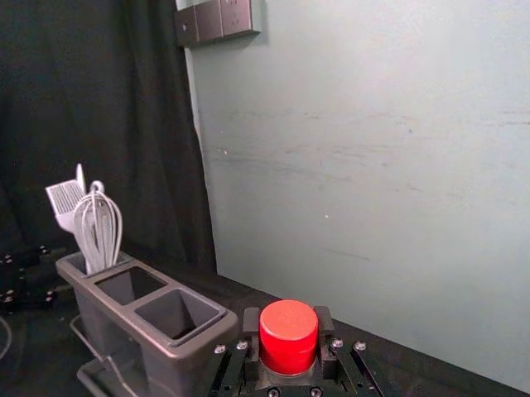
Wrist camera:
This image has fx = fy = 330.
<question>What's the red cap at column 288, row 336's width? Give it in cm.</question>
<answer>It measures about 2.4 cm.</answer>
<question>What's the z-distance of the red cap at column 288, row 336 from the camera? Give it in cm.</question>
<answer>About 12.6 cm.</answer>
